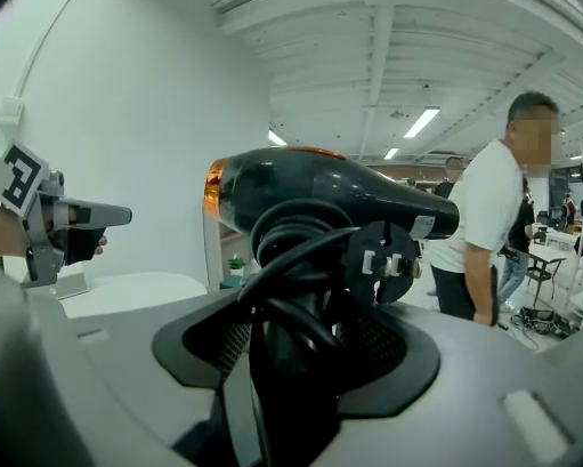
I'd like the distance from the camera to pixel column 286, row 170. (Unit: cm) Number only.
10.6
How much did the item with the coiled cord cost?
Can't tell from the photo.
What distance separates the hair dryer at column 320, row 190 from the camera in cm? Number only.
10.5
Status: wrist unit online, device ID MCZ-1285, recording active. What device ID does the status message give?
The device ID is MCZ-1285.
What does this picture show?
It shows a gripper's close-up view of a black and orange hair dryer in a white workspace with people in the background.
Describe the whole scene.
A black hair dryer with orange trim and its cord wrapped around it is held up close to the camera, between the dark pads of a gripper. Behind it is a bright white room with strip lights on the ceiling, and a man in a white T-shirt stands on the right. On the left are a white round table and part of another gripper-like device with a black and white marker.
